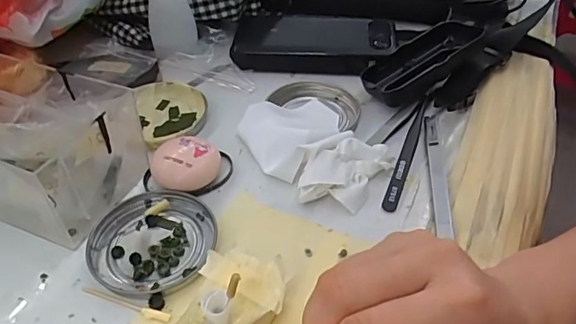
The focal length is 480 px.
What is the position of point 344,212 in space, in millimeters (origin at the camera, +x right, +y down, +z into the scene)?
(39, 34, 326)

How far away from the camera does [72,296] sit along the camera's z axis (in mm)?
285

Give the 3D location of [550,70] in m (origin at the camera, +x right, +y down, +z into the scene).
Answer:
(0.252, -0.088, 0.460)

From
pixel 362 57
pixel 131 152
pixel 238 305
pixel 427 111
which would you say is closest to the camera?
pixel 238 305

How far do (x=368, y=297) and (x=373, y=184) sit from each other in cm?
17.2

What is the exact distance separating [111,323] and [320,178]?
0.517ft

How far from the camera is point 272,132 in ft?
1.229

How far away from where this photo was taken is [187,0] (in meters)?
0.454

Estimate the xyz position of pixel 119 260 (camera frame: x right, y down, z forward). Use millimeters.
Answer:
(-106, 62, 302)

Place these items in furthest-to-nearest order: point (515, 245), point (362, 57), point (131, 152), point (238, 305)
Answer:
point (362, 57) > point (131, 152) > point (515, 245) > point (238, 305)

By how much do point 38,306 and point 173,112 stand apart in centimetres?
19.2

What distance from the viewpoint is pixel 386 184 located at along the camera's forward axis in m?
0.350

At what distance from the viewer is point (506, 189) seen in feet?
1.089

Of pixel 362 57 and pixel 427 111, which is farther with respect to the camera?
pixel 362 57

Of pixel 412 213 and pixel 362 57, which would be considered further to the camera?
pixel 362 57

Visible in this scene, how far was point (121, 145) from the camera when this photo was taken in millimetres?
343

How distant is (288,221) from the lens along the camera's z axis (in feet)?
1.061

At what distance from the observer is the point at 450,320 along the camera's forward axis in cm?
17.1

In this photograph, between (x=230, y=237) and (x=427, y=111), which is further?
(x=427, y=111)

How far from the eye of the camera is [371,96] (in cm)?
41.9

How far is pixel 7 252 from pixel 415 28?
0.433m

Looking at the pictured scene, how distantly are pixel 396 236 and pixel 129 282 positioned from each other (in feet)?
0.553
